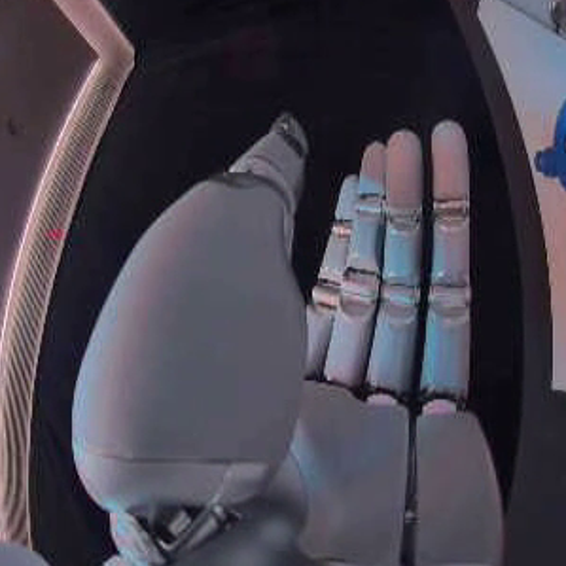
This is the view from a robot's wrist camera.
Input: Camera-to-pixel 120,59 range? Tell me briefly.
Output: From the lens, pixel 120,59 is about 1.161 m away.
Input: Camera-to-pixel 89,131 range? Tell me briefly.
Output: From the lens, pixel 89,131 is about 1.057 m away.
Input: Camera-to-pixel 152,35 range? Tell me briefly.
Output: From the lens, pixel 152,35 is about 1.176 m away.
